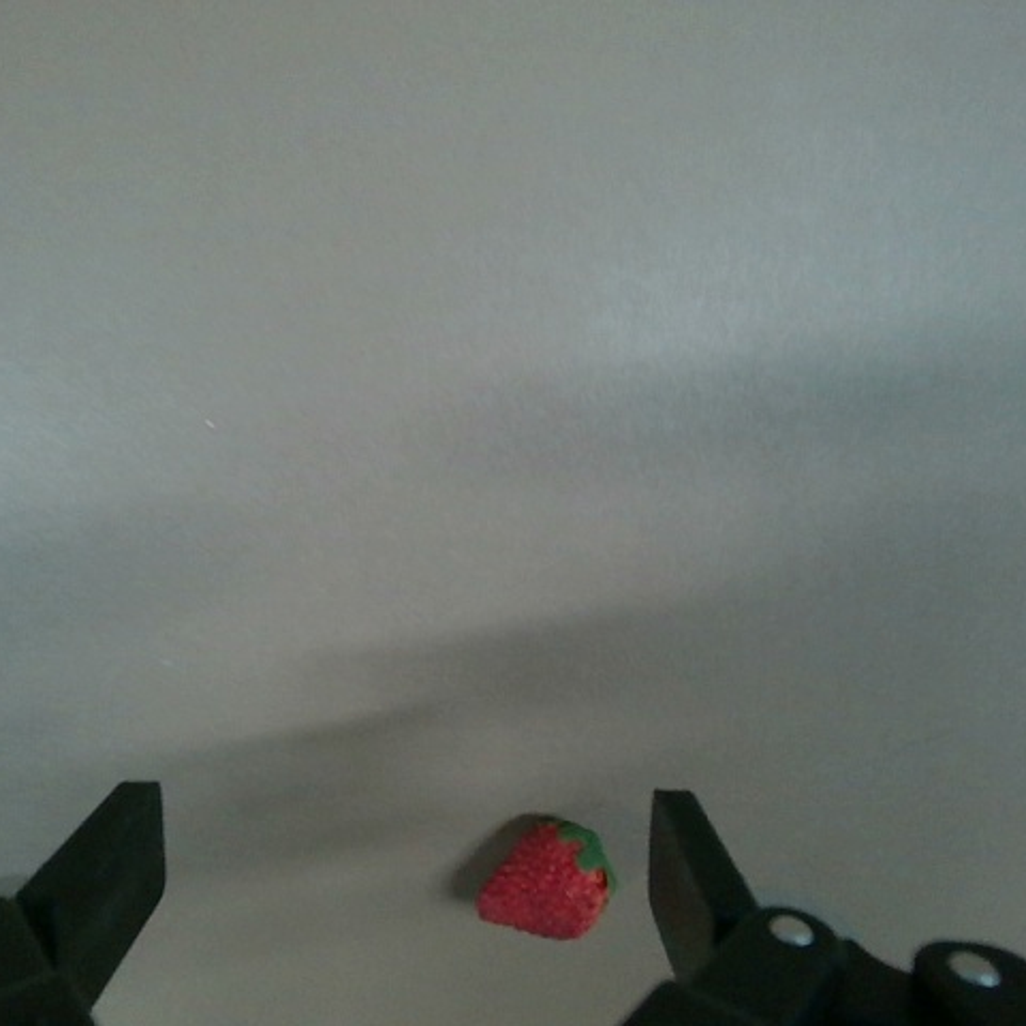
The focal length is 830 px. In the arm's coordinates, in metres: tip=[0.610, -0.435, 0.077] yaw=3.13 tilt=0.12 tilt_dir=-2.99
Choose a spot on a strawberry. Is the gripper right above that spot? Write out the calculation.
Strawberry: at (550, 888)
Going straight down, the gripper lands at: (393, 716)
Offset right in the picture: about 0.042 m
Offset up in the picture: about -0.044 m
Picture right, in the arm's axes = (cos(yaw), sin(yaw)) = (cos(3.13), sin(3.13)) = (-1.000, 0.012)
Picture up, in the arm's axes = (-sin(yaw), cos(yaw)) = (-0.012, -1.000)
Move = offset right * picture right + offset up * picture up = 0.042 * (-1.000, 0.012) + (-0.044) * (-0.012, -1.000) = (-0.041, 0.045) m
Target = tip + move = (0.610, -0.435) + (-0.041, 0.045) = (0.569, -0.390) m
Distance to move = sqrt((-0.041)^2 + 0.045^2) = 0.061 m
Lined up (within 0.02 m)? 0.061 >= 0.02, so no
